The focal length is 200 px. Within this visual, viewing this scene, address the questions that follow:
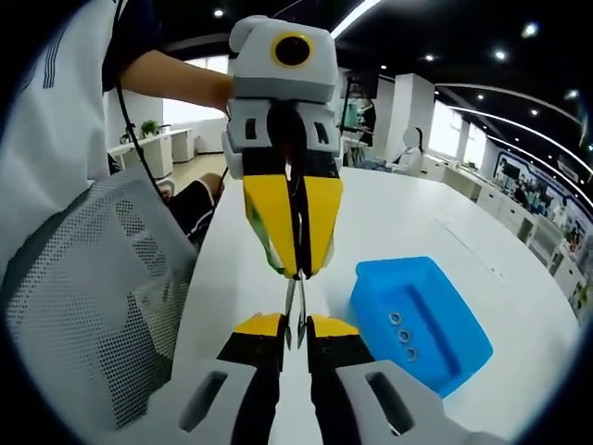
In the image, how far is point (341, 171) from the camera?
75.4 centimetres

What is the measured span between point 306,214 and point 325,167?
0.032 m

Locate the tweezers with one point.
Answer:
[303, 310]

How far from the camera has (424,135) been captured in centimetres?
337.4

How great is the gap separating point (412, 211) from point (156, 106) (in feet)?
17.123

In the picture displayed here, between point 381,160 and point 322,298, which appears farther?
point 381,160

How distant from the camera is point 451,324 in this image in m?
0.159

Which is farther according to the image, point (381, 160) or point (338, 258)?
point (381, 160)

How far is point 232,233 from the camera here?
321mm

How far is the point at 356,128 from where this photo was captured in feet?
5.937

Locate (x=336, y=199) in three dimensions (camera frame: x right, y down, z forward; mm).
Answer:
(19, -14, 97)

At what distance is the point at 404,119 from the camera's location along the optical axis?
127.91 inches

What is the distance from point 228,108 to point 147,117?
16.717ft

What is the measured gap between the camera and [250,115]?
0.381 feet

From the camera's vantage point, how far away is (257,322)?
8.9 cm

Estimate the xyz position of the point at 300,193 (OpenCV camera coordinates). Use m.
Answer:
(0.001, -0.018, 0.102)

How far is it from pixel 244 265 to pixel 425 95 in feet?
15.805

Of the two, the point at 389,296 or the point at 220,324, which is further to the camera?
the point at 389,296
